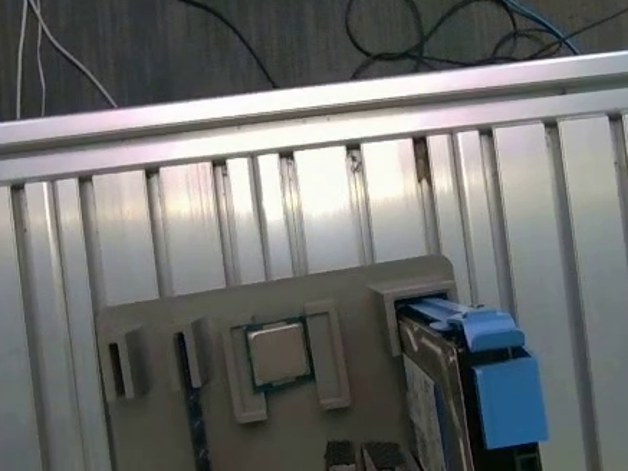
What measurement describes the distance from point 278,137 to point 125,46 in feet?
3.27

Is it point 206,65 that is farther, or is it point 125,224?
point 206,65

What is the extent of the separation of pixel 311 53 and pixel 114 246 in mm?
953

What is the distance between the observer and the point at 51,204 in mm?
340

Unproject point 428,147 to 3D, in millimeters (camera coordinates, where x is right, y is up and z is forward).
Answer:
(69, 53, 341)

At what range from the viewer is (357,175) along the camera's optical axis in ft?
1.14

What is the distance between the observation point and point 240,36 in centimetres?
120.3

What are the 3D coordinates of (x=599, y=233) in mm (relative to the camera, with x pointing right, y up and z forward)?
(172, 1, 339)

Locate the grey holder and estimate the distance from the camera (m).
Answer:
(155,431), 0.324 m

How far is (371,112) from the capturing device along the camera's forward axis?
13.59 inches

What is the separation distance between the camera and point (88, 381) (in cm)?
33.4

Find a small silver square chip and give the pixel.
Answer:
[279, 352]

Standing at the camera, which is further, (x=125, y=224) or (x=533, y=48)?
(x=533, y=48)

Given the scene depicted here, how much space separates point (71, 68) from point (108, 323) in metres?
1.04

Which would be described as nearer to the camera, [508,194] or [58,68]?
[508,194]

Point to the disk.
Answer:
(430, 401)

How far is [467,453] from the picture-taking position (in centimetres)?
18.0

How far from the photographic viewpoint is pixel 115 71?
120.1 cm

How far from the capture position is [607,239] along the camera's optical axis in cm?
33.9

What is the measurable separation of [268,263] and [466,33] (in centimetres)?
103.5
